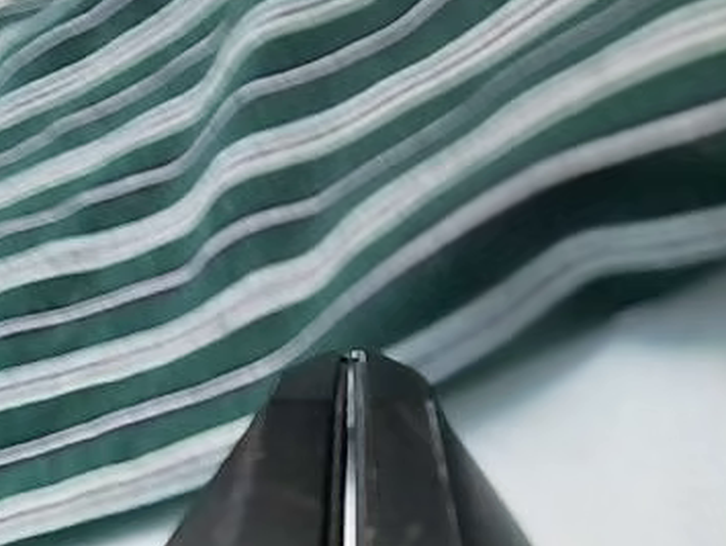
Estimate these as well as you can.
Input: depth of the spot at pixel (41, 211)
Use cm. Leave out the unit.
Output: 20.2
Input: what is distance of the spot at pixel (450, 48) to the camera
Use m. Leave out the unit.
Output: 0.147
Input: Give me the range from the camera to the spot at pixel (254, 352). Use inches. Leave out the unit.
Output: 5.4
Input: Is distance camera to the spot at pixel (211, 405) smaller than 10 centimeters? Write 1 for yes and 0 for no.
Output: 0
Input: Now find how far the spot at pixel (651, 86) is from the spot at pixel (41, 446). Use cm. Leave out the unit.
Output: 16.5
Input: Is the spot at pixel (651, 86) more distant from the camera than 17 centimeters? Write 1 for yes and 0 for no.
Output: 0
